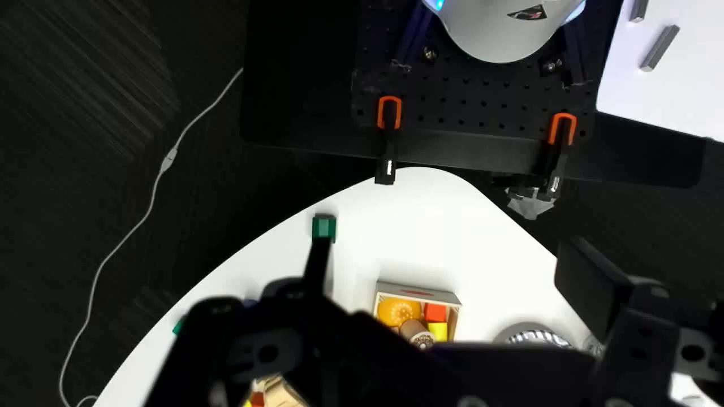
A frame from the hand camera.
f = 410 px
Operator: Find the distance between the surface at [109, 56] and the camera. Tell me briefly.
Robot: Roughly 132.8 centimeters from the viewpoint.
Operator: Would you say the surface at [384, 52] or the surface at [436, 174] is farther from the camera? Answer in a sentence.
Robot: I think the surface at [436, 174].
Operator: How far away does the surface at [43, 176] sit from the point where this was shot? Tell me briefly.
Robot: 136.9 centimeters or so.
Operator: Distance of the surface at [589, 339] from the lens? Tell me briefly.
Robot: Somewhere near 69.8 centimeters.
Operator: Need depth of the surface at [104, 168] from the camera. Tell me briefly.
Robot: 136.8 centimeters, roughly.
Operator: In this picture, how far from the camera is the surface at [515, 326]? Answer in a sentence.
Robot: The surface at [515, 326] sits about 69.7 centimeters away.
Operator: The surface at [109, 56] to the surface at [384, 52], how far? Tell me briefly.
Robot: Just about 119.1 centimeters.
